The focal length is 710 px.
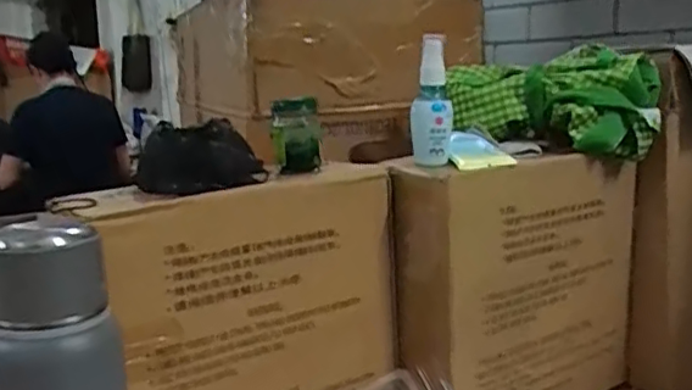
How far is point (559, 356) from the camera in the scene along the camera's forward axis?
0.746 m

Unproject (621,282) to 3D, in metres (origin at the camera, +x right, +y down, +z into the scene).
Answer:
(0.312, 0.098, 0.801)

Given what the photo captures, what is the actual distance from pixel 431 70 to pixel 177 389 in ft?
1.169

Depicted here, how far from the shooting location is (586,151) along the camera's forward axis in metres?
0.713

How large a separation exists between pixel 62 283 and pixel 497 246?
1.252 feet

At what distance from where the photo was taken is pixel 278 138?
659 millimetres

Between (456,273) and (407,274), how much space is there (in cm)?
6.0

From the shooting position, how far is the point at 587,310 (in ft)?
2.527

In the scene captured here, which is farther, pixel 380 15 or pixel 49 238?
pixel 380 15

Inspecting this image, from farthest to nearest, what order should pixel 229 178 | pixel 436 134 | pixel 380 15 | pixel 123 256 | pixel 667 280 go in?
1. pixel 380 15
2. pixel 667 280
3. pixel 436 134
4. pixel 229 178
5. pixel 123 256

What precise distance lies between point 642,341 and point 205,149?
1.828ft

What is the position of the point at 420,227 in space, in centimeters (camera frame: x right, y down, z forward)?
(6.9, 3.0, 64.9)

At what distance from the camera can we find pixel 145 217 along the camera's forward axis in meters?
0.528

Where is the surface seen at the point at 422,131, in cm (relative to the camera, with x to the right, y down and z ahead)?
(7.2, -6.0, 66.6)

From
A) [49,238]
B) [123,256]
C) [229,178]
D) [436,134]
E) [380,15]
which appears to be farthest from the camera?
[380,15]

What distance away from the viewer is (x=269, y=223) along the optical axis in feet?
1.959

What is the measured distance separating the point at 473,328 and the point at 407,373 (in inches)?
2.94

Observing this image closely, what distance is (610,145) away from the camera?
2.371 feet

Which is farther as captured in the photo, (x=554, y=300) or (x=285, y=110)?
(x=554, y=300)

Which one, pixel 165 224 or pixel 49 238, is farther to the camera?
pixel 165 224

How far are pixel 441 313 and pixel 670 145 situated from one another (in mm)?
318

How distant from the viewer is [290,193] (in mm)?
607

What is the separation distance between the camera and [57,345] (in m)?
0.423
